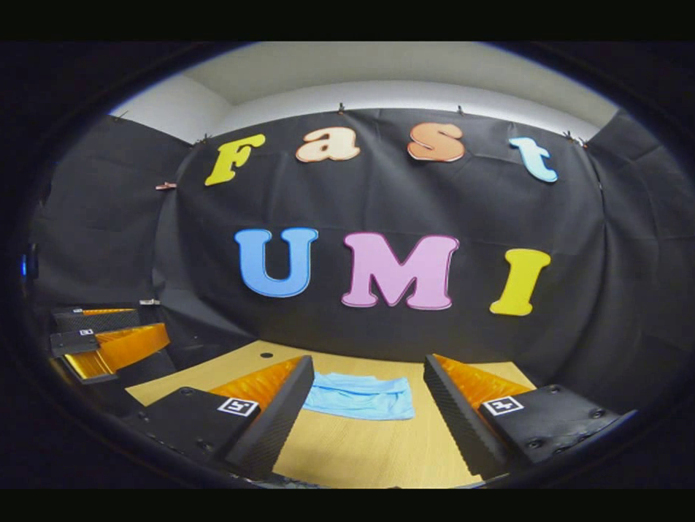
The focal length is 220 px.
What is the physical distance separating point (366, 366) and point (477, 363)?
1.506 ft

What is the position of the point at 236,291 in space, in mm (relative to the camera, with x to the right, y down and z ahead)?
(-483, 136, 851)

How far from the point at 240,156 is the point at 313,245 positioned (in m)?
0.59

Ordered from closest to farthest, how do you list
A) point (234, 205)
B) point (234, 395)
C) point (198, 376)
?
point (234, 395) → point (198, 376) → point (234, 205)

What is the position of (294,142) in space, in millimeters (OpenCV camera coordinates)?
(-218, -531, 717)

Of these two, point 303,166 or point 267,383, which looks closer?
point 267,383

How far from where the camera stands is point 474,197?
0.61 meters

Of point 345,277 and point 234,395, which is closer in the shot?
point 234,395

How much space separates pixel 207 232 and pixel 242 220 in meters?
0.21

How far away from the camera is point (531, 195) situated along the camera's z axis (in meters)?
0.54

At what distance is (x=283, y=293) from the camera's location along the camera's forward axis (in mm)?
807

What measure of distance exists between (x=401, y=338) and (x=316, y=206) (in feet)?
1.99

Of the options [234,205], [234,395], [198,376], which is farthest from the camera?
[234,205]

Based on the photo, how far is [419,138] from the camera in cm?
62.0

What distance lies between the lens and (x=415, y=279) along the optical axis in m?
0.69

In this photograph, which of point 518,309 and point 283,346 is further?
point 283,346

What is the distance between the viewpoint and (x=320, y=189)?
71.8 centimetres

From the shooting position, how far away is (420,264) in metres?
0.68

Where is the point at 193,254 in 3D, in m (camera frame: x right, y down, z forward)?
(-0.679, -0.049, 0.773)

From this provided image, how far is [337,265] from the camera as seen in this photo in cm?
74.6

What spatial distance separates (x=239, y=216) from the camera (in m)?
0.79

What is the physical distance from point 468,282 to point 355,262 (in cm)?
39.0

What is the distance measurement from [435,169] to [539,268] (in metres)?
0.56
